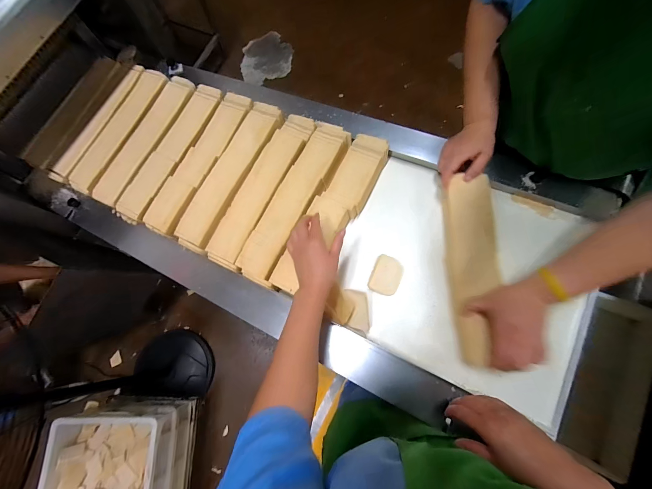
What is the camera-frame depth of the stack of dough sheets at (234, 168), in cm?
64.3
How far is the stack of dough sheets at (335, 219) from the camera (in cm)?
57.6
